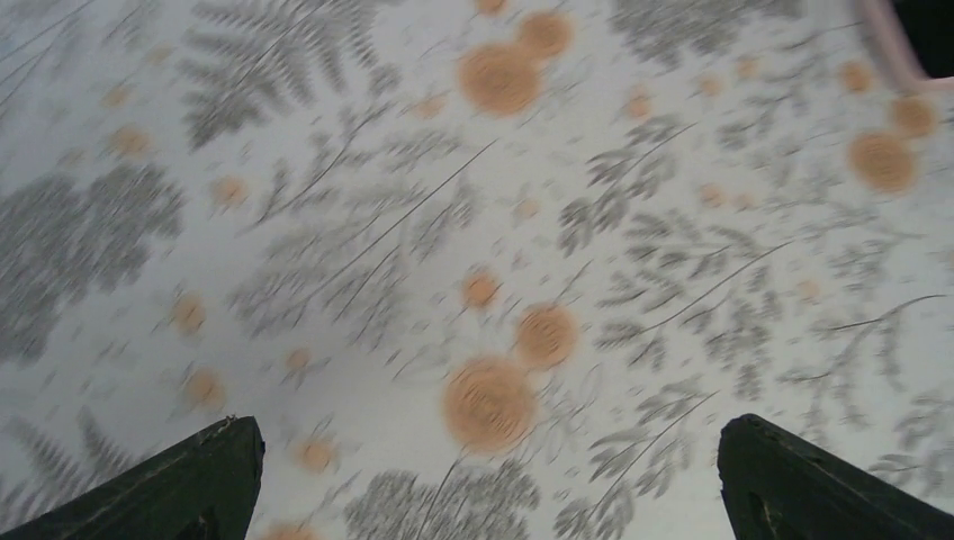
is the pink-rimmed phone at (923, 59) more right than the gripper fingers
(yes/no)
Yes

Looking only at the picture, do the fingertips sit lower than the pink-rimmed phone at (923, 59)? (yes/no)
Yes

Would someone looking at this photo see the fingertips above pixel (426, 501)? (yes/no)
Yes

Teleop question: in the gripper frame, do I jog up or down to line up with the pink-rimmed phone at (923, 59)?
Up

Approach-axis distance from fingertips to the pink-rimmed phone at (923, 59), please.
250mm

